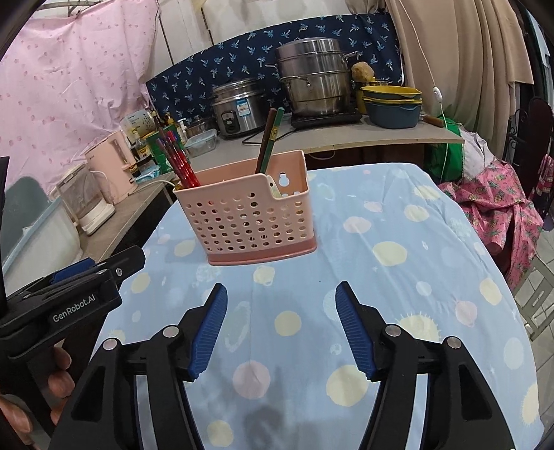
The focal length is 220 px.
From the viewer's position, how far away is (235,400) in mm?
187

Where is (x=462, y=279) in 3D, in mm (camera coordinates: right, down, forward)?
(261, 74, 223)

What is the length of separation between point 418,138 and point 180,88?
4.040ft

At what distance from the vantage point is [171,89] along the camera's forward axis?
3.382ft

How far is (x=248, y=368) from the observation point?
0.218 metres

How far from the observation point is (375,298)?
0.249 metres

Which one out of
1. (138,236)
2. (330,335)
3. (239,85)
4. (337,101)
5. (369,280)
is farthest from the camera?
(239,85)

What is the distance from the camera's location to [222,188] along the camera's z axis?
272mm

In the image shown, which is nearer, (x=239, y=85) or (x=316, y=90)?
(x=316, y=90)

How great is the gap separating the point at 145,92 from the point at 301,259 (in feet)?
4.550

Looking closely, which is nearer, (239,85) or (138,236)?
(138,236)

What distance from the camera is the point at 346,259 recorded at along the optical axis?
312 mm

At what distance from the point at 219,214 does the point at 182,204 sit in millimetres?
58

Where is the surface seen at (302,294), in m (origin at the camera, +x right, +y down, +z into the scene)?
(0.034, 0.092, 0.283)

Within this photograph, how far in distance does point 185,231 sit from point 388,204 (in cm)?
42.6

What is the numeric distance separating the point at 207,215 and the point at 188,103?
115.8 centimetres

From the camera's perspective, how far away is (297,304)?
0.897ft

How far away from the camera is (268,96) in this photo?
3.508ft

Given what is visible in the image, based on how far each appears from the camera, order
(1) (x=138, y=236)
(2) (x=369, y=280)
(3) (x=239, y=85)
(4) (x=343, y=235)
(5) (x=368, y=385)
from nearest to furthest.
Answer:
(5) (x=368, y=385)
(2) (x=369, y=280)
(4) (x=343, y=235)
(1) (x=138, y=236)
(3) (x=239, y=85)

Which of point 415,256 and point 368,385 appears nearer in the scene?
point 368,385

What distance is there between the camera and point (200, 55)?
0.896m

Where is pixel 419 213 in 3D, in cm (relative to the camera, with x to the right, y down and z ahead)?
(26.1, -2.4, 34.8)

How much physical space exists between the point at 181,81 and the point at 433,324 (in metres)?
1.449
